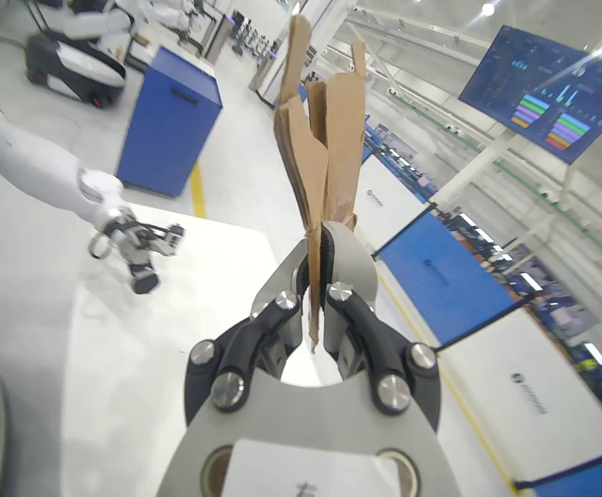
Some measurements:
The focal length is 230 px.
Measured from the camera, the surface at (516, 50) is 2.44m away.
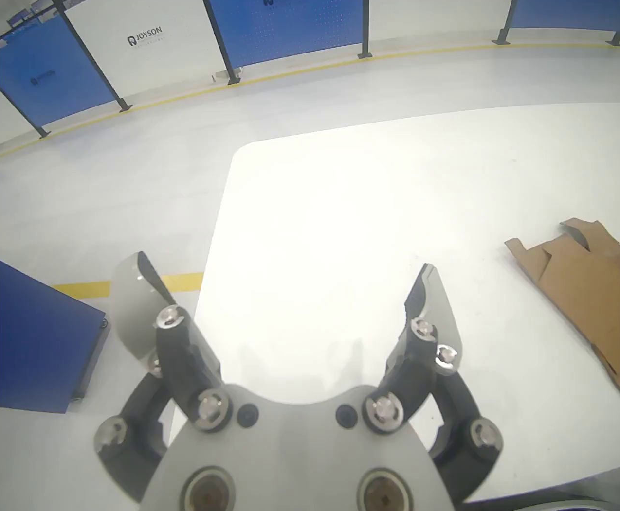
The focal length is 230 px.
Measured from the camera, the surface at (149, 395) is 0.07m away.
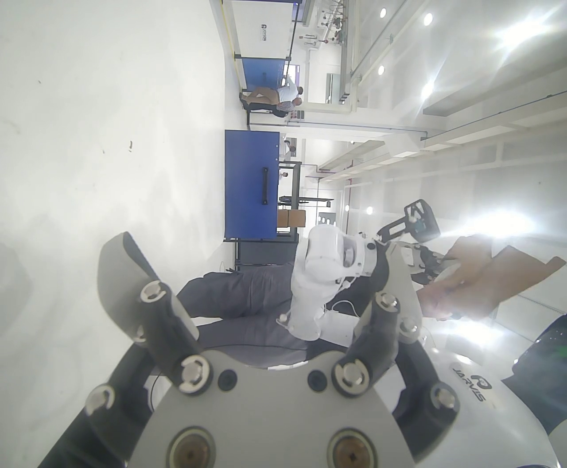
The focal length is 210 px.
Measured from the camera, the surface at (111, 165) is 0.18m away.
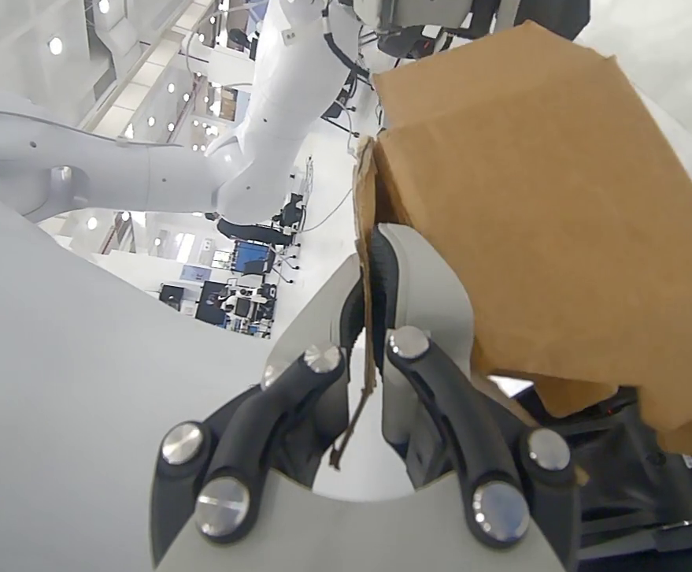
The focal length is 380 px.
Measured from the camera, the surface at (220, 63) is 6.08m away.
